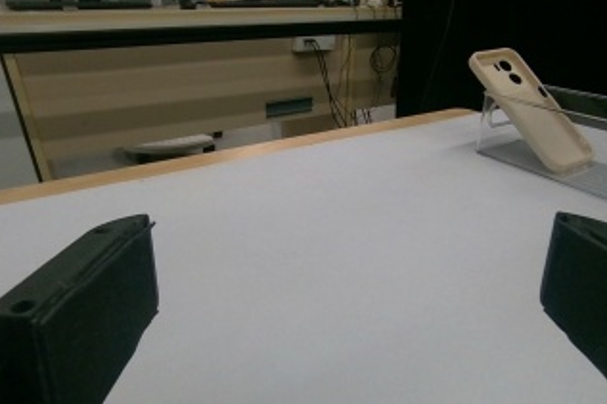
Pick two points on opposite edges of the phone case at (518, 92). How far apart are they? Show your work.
Physical size ~ 17.2 cm
Endpoints: (484, 50), (577, 167)
Size in the image = sqrt((577 - 484)**2 + (167 - 50)**2) = 149 px
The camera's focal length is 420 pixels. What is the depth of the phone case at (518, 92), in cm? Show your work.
Depth = focal length * physical size / size in the image = 420 * 17.2 / 149 = 48.5 cm
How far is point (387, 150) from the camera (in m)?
0.514
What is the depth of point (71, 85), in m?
1.268
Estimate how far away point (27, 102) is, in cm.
123.3
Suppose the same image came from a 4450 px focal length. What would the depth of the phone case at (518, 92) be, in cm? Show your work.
Depth = focal length * physical size / size in the image = 4450 * 17.2 / 149 = 513.7 cm
